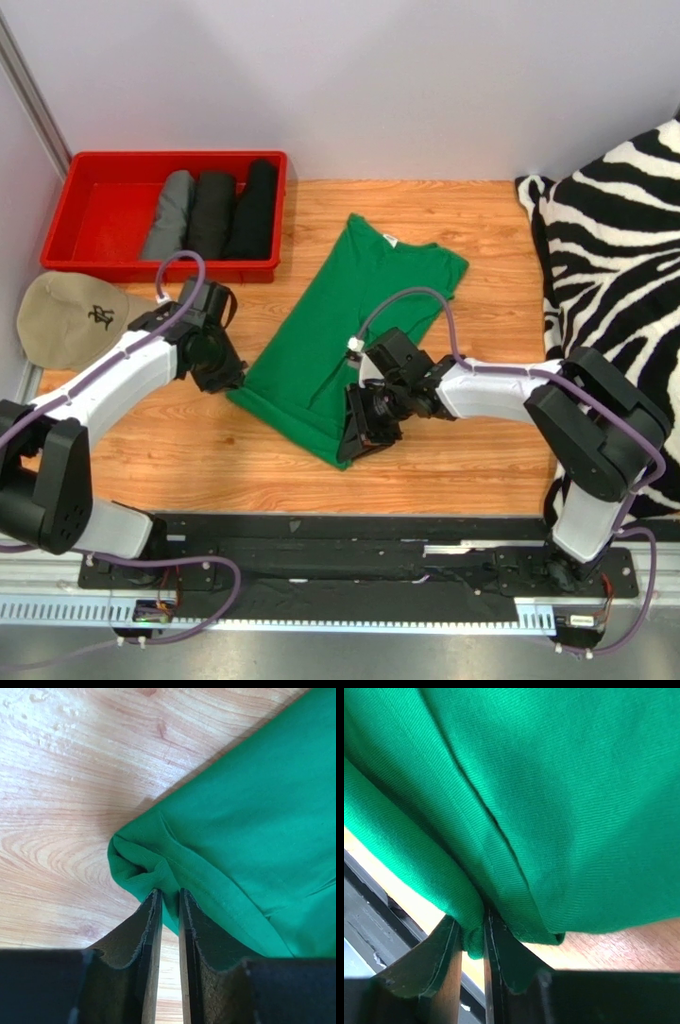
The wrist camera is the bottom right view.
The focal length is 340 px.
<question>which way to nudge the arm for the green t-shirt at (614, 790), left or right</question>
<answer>right</answer>
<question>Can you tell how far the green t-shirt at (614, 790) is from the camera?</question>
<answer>3.3 inches</answer>
